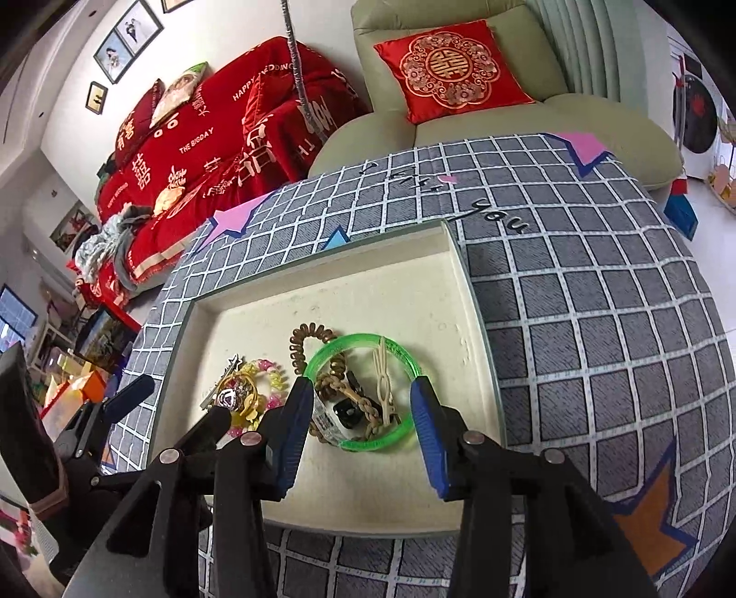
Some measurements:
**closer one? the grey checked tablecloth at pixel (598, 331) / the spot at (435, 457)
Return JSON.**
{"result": "spot at (435, 457)"}

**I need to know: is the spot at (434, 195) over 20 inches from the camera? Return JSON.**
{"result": false}

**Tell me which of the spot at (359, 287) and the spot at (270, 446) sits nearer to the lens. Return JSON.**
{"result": "spot at (270, 446)"}

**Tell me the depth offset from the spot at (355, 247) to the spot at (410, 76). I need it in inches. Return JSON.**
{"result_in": 15.7}

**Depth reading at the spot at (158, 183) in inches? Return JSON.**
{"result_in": 56.0}

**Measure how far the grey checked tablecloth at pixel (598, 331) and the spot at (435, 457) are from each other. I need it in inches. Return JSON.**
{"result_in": 6.4}

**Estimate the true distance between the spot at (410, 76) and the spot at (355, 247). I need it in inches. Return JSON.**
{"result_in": 31.5}

